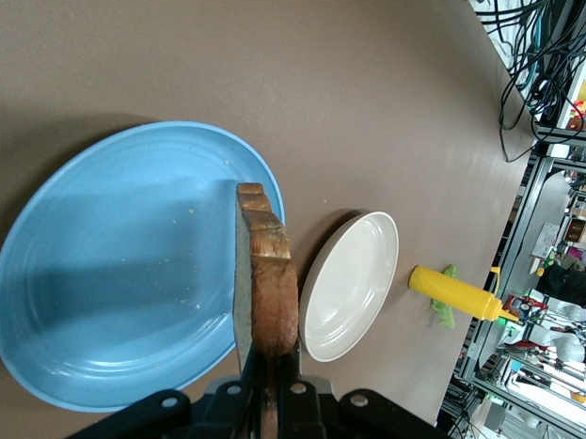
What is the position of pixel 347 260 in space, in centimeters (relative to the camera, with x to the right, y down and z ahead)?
(6.9, 5.3, 46.2)

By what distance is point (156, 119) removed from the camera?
0.759 feet

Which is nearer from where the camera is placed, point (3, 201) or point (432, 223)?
point (3, 201)

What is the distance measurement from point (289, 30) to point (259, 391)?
0.267 m

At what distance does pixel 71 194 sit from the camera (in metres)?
0.196

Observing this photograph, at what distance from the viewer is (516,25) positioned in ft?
2.244

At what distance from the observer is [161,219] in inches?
9.76

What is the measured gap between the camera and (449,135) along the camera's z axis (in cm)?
61.1

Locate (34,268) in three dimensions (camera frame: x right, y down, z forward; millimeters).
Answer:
(-138, 26, 194)

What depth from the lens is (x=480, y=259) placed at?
1105 mm

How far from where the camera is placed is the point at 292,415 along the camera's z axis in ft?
0.326

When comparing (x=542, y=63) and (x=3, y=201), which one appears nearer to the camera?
(x=3, y=201)

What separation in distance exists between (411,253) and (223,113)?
18.74 inches

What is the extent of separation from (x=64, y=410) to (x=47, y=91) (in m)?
0.203

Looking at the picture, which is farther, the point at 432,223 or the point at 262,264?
the point at 432,223

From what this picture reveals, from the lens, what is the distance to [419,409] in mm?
1100

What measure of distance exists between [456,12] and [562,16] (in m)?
0.615

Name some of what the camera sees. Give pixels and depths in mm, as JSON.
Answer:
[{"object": "blue plate", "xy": [107, 274], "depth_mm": 230}, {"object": "slice", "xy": [266, 274], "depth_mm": 140}]
